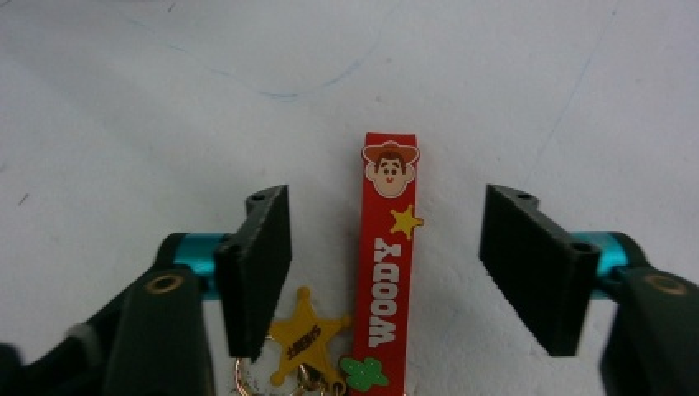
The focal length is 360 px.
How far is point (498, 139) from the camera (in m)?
0.125
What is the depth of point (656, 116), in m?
0.125
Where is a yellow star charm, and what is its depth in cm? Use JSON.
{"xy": [304, 334], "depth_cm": 11.1}
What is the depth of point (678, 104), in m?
0.126
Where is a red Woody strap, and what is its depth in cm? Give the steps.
Location: (375, 367)
Endpoints: (360, 262), (411, 268)
Size in pixels = √((411 − 360)² + (268 − 262)²) = 51 px
Real size ≈ 1.5 cm
Distance from the camera = focal length × real size ÷ size in pixels = 360 × 1.5 ÷ 51 = 10.6 cm
